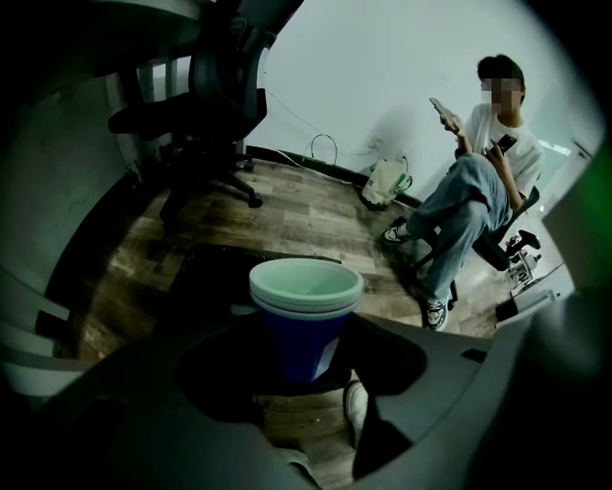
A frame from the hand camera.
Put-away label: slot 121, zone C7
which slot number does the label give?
The label gives slot 121.
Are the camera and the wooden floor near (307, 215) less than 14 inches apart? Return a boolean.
False
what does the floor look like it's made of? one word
Wood
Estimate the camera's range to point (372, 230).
Depth: 32.9 inches.
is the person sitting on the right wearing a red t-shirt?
No, it's white
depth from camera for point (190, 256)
7.3 inches.
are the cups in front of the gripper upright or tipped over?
Upright
